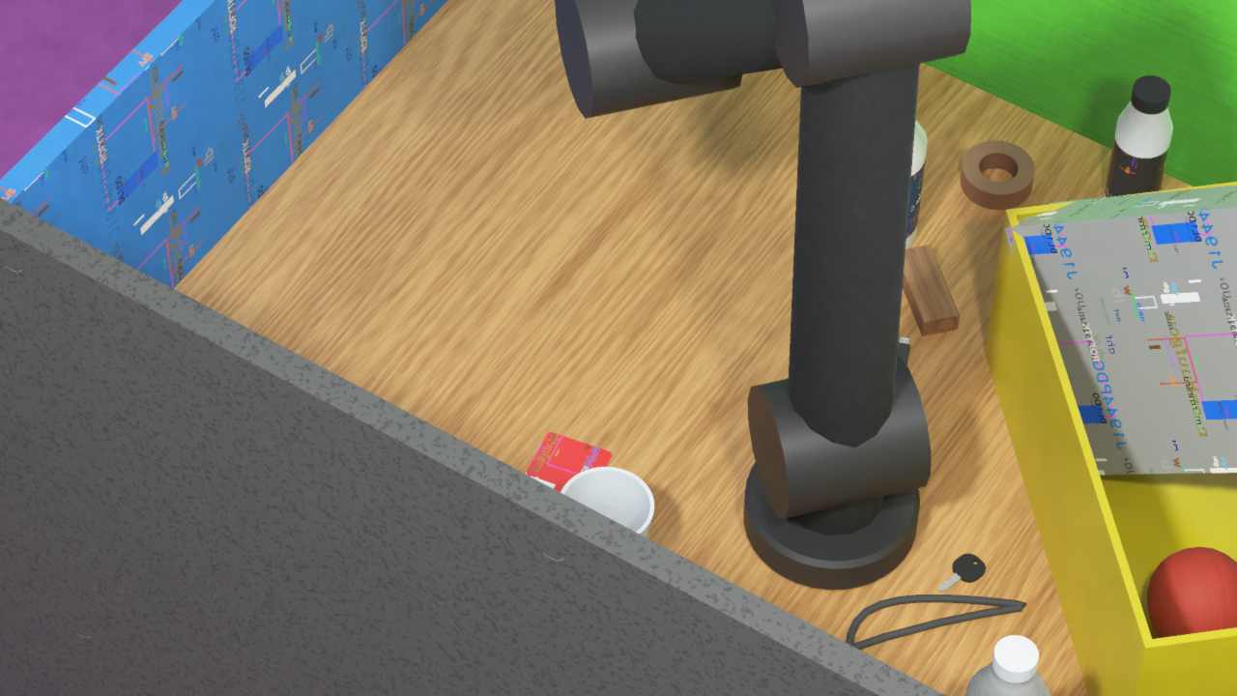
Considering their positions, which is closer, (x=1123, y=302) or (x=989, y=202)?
(x=1123, y=302)

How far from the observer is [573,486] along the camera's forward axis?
8.416ft

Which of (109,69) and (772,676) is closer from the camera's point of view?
(772,676)

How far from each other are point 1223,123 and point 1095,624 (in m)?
0.661

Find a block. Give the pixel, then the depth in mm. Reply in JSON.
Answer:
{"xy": [928, 292], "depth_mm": 2760}

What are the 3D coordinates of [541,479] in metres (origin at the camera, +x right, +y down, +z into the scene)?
(-0.059, 0.100, 2.660)

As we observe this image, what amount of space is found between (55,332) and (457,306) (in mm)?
653

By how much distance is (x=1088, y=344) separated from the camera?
258.9 cm

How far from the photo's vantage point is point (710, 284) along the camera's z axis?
278.6 centimetres

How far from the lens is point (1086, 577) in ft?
8.217

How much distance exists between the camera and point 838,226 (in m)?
2.346

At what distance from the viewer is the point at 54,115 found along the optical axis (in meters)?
4.161

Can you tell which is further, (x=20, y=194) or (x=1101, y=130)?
(x=1101, y=130)

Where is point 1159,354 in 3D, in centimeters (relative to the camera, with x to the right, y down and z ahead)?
(39.4, 0.5, 254.4)

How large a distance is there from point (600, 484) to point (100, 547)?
420mm

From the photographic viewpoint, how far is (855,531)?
8.498 ft

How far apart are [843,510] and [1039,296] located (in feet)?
0.699

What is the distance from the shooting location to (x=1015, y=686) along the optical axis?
2.359 m
